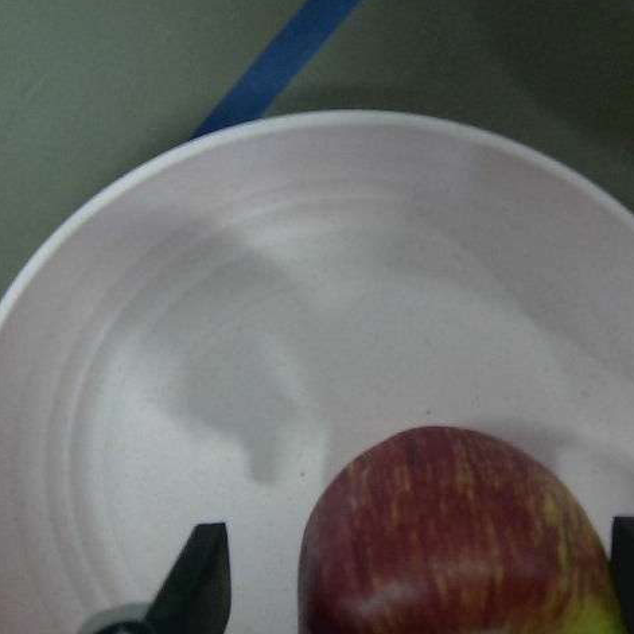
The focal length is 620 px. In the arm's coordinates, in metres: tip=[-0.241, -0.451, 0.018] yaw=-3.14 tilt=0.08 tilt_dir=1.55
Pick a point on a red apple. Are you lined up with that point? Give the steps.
Red apple: pixel (456, 540)
Where the gripper would land: (409, 503)
Offset right in the picture ~ 0.006 m
Offset up in the picture ~ 0.019 m (as if seen from straight overhead; perspective puts the point's pixel below the landing spot)
Picture right, in the arm's axes = (cos(yaw), sin(yaw)) = (cos(-3.14), sin(-3.14)) = (-1.000, -0.002)
Picture up, in the arm's axes = (-sin(yaw), cos(yaw)) = (0.002, -1.000)
Move = offset right * picture right + offset up * picture up = 0.006 * (-1.000, -0.002) + 0.019 * (0.002, -1.000) = (-0.006, -0.019) m
New position = tip + move = (-0.241, -0.451) + (-0.006, -0.019) = (-0.247, -0.470) m
Length of the move = sqrt((-0.006)**2 + (-0.019)**2) = 0.01992 m
Lined up (within 0.02 m)? 0.01992 < 0.02, so yes
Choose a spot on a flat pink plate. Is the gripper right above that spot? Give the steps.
Flat pink plate: pixel (335, 283)
Where the gripper would land: (409, 503)
Offset right in the picture ~ -0.020 m
Offset up in the picture ~ 0.063 m
Picture right, in the arm's axes = (cos(yaw), sin(yaw)) = (cos(-3.14), sin(-3.14)) = (-1.000, -0.002)
Picture up, in the arm's axes = (-sin(yaw), cos(yaw)) = (0.002, -1.000)
Move = offset right * picture right + offset up * picture up = -0.020 * (-1.000, -0.002) + 0.063 * (0.002, -1.000) = (0.020, -0.063) m
New position = tip + move = (-0.241, -0.451) + (0.020, -0.063) = (-0.221, -0.514) m
Length of the move = sqrt(0.020**2 + (-0.063)**2) = 0.066 m
Lined up (within 0.02 m)? 0.066 >= 0.02, so no
